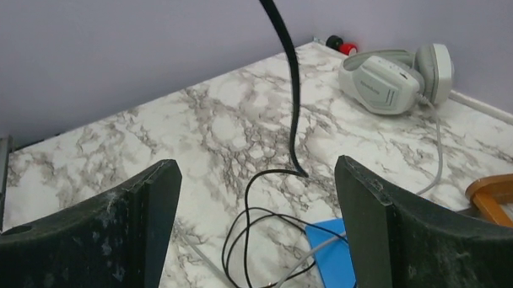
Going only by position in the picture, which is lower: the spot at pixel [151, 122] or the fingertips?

the fingertips

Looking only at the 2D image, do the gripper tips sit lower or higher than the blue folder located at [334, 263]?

higher

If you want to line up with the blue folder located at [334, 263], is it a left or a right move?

right

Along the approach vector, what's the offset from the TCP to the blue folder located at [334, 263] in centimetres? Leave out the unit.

2.8

